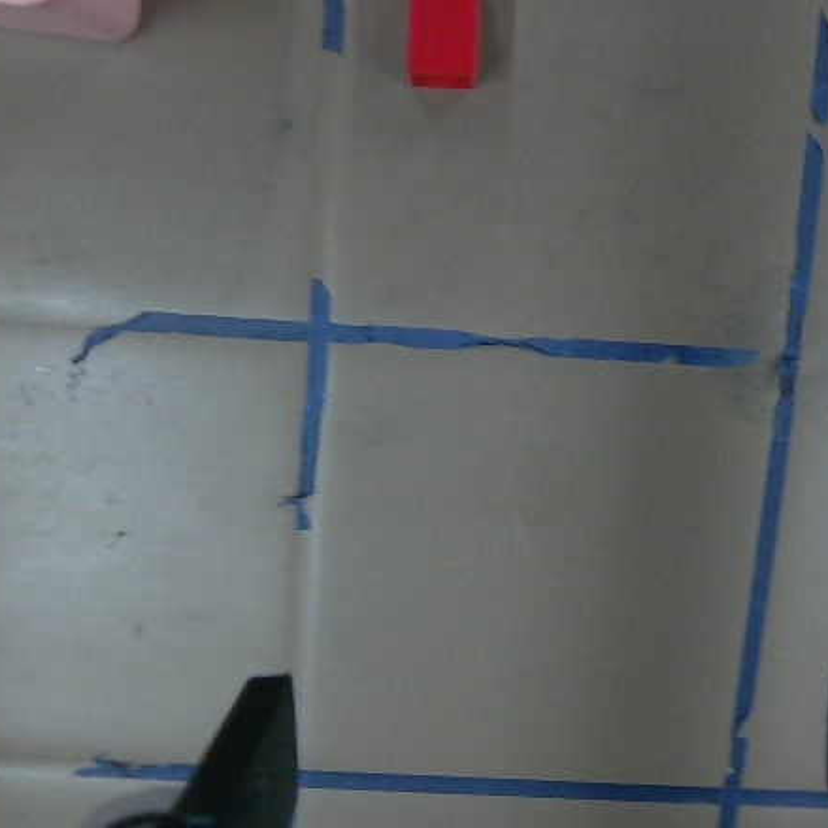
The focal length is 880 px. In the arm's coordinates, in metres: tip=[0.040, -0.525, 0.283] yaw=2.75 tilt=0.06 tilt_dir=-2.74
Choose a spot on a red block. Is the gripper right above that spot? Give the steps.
Red block: pixel (444, 2)
Going straight down, the gripper lands at: (495, 449)
Gap right in the picture ≈ -0.020 m
Gap up in the picture ≈ 0.207 m
Picture right, in the arm's axes = (cos(yaw), sin(yaw)) = (cos(2.75), sin(2.75)) = (-0.924, 0.382)
Picture up, in the arm's axes = (-sin(yaw), cos(yaw)) = (-0.382, -0.924)
Move = gap right · picture right + gap up · picture up = -0.020 · (-0.924, 0.382) + 0.207 · (-0.382, -0.924) = (-0.061, -0.199) m
Goal = tip + move = (0.040, -0.525) + (-0.061, -0.199) = (-0.021, -0.724) m
Length of the move = √((-0.061)² + (-0.199)²) = 0.208 m
Lined up (within 0.02 m)? 0.208 ≥ 0.02, so no
